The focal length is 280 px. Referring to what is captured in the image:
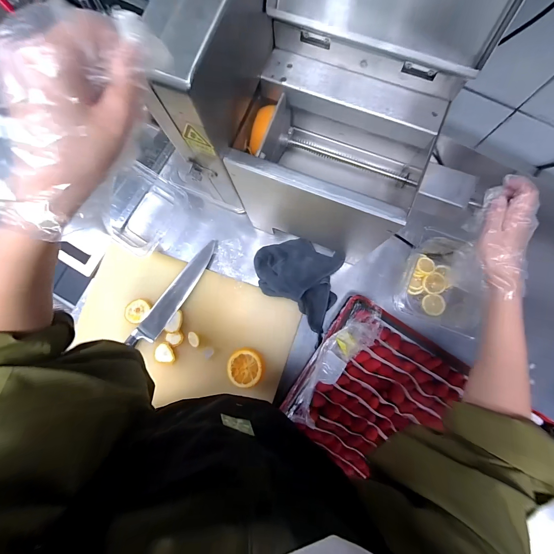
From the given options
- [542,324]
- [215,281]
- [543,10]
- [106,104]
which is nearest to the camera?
[106,104]

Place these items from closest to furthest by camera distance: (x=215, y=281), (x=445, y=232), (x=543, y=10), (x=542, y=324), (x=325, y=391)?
(x=543, y=10)
(x=445, y=232)
(x=325, y=391)
(x=215, y=281)
(x=542, y=324)

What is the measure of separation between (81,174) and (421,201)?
0.517m

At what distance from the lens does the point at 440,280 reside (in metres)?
0.569

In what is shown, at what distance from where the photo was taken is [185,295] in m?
0.601

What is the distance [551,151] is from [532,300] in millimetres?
876

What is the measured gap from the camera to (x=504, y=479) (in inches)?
11.15

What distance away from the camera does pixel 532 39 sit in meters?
0.384

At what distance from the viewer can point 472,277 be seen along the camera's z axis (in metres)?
0.389

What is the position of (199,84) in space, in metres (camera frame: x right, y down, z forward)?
(-0.070, -0.174, 0.253)

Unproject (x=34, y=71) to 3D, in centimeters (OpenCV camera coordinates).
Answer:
(-12.9, -10.9, 14.8)

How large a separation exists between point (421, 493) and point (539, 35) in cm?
59.2

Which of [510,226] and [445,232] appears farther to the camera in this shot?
[445,232]

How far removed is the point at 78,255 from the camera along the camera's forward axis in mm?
621

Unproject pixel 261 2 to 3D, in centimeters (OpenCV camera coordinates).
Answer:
(-1.7, -29.2, 29.7)

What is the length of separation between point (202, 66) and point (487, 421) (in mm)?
472

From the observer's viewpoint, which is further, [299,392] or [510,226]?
[299,392]

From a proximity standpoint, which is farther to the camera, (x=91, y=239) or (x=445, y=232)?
(x=91, y=239)

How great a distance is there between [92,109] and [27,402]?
0.671ft

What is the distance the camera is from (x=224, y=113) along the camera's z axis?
322mm

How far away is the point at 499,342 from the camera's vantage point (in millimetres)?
348

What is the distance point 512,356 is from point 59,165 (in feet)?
1.560

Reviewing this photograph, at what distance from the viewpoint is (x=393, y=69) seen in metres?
0.328
